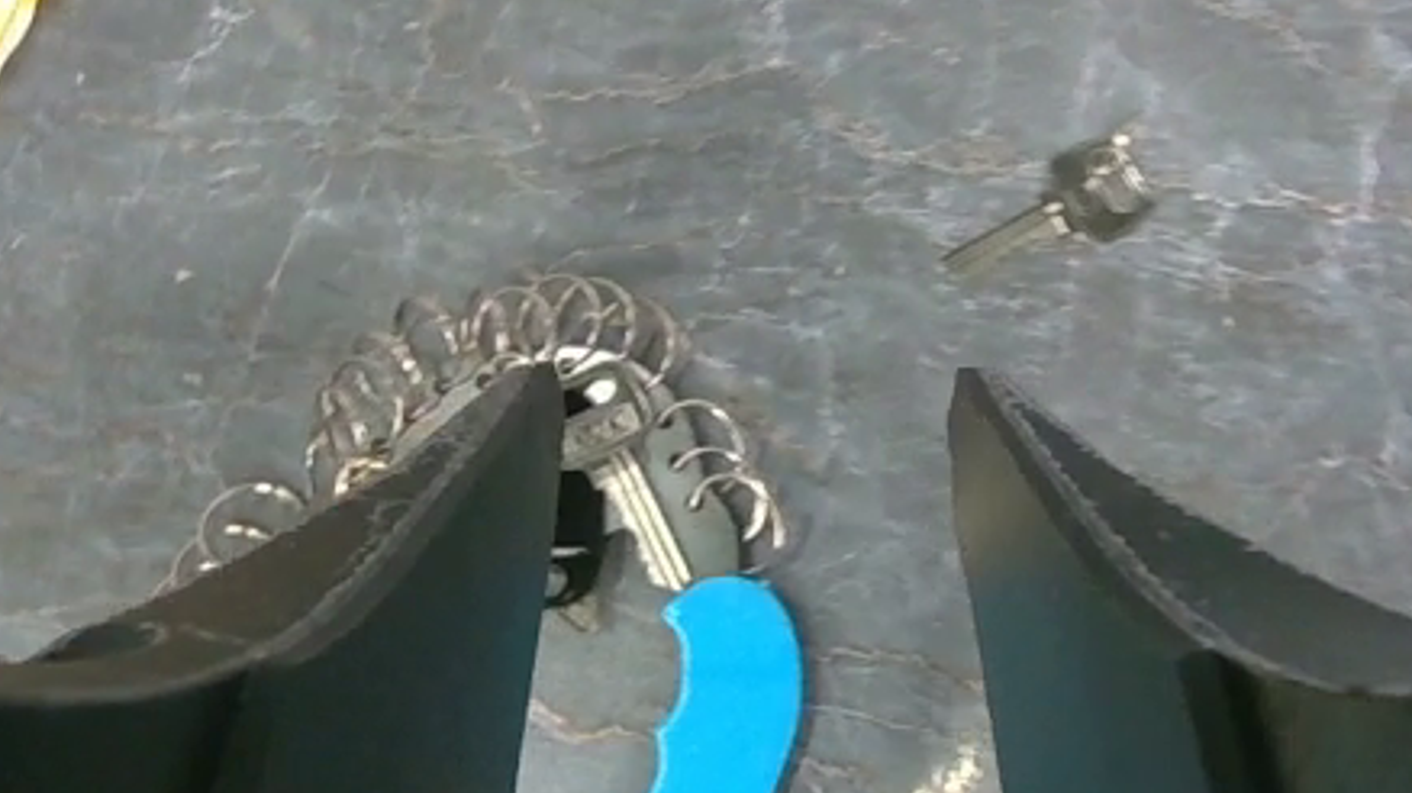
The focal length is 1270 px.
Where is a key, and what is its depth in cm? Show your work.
Pixel: (1094, 198)
Edge pixels: (945, 257), (1143, 170)
Size in pixels = sqrt((1143 - 945)**2 + (257 - 170)**2) = 216 px
Actual size ~ 5.2 cm
Depth = focal length * actual size / size in pixels = 1270 * 5.2 / 216 = 30.6 cm
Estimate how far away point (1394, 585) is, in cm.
27.3
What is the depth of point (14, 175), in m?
0.314
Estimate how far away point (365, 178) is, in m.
0.310
